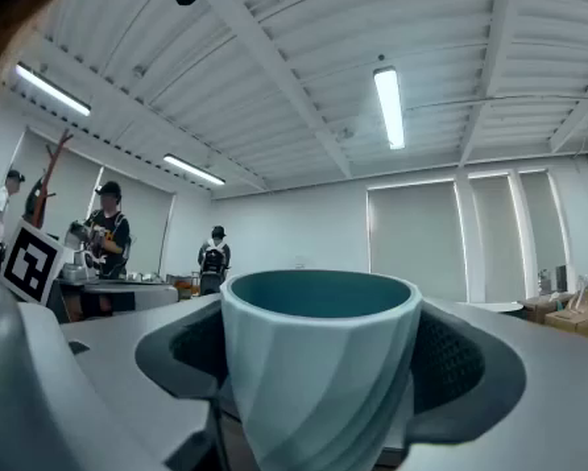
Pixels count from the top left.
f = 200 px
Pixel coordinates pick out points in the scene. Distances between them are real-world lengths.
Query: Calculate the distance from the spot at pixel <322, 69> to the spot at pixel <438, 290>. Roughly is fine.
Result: Roughly 423 cm in a straight line.
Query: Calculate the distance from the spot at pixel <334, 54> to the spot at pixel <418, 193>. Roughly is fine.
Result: Roughly 328 cm in a straight line.
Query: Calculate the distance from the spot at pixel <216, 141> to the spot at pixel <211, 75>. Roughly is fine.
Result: Roughly 158 cm in a straight line.
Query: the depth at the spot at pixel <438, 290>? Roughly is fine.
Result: Around 332 cm.
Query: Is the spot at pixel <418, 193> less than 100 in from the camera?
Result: No.
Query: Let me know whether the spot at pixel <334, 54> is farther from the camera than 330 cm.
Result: No.
